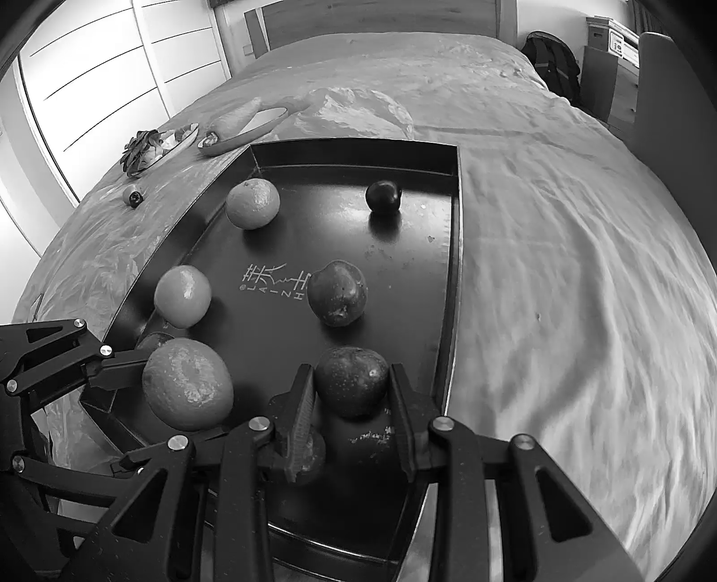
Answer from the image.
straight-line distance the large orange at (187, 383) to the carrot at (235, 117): 46.5 centimeters
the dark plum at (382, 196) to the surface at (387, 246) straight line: 3.8 centimeters
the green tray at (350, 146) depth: 23.3 centimeters
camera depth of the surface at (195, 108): 70.6 centimeters
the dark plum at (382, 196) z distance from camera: 18.7 centimeters
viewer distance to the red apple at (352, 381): 10.9 centimeters
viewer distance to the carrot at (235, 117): 37.3 centimeters
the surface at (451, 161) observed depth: 21.3 centimeters
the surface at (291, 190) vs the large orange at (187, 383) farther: The surface at (291, 190)
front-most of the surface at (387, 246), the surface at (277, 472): The surface at (277, 472)
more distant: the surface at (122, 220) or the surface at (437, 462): The surface at (122, 220)
